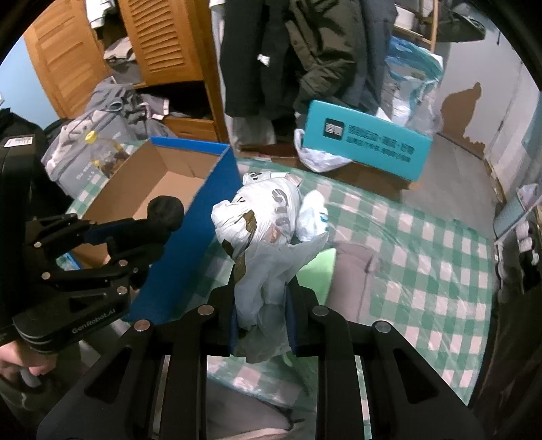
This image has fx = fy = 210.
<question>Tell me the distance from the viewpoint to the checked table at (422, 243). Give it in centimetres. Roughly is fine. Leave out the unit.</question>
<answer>32</answer>
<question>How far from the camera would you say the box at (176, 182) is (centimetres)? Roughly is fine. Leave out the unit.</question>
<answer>46</answer>
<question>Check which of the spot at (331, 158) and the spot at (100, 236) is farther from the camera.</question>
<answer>spot at (331, 158)</answer>
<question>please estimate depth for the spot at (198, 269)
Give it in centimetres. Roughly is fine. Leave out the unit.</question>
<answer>33</answer>
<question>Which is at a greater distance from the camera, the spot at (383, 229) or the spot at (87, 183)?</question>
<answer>spot at (87, 183)</answer>
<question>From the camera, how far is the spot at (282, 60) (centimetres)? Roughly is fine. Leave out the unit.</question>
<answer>45</answer>
